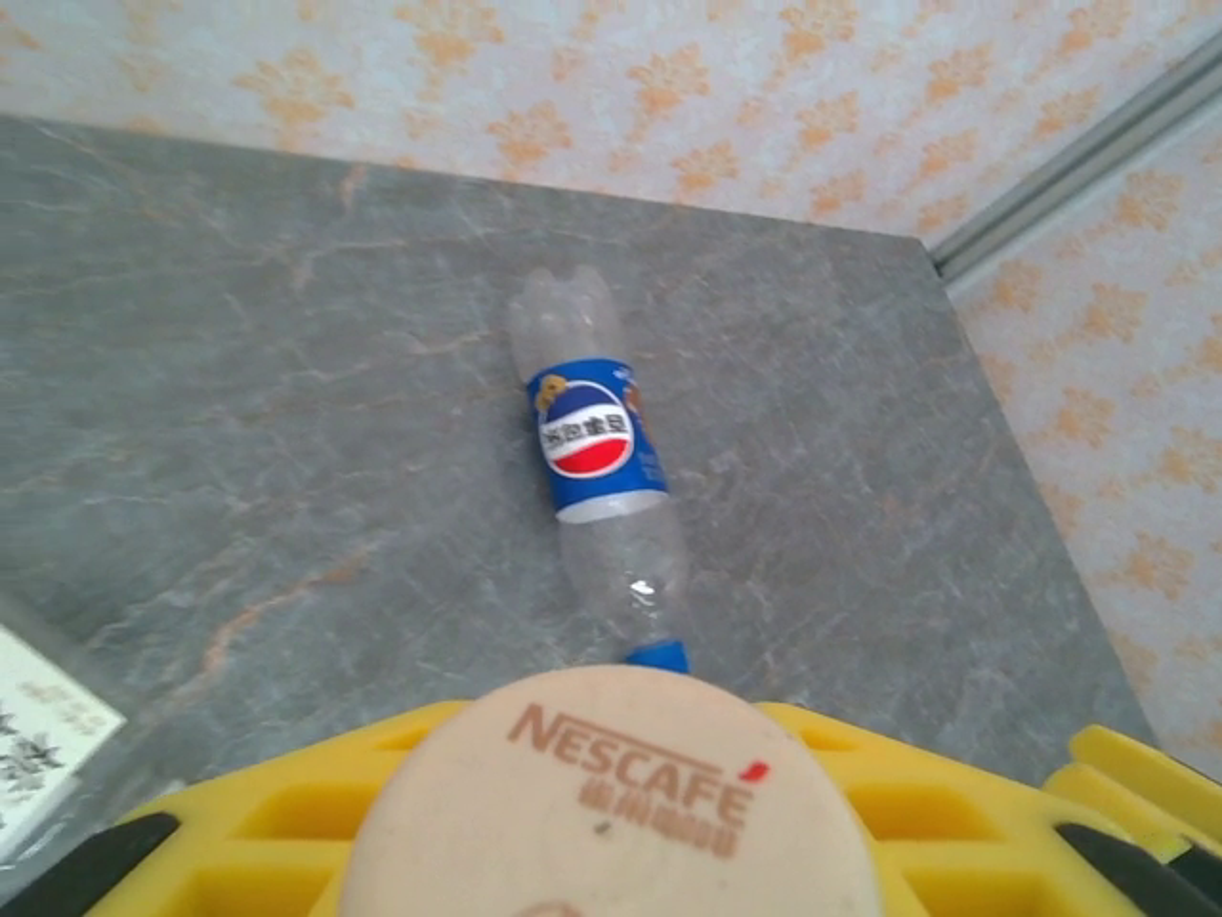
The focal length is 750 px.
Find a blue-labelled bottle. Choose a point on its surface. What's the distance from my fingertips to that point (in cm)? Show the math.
Where the fingertips would meet: at (611, 738), depth: about 9.4 cm
Blue-labelled bottle: at (621, 535), depth: about 37.5 cm
Forward = object depth - fingertip depth = 37.5 - 9.4 = 28.1 cm
Right of the fingertips: about 0.9 cm
Down from the fingertips: about 0.3 cm
Total distance = sqrt(forward^2 + right^2 + down^2) = sqrt(28.1^2 + 0.9^2 + 0.3^2) = 28.1 cm
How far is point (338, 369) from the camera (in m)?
0.39
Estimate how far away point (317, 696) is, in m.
0.33
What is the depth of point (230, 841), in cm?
6.0
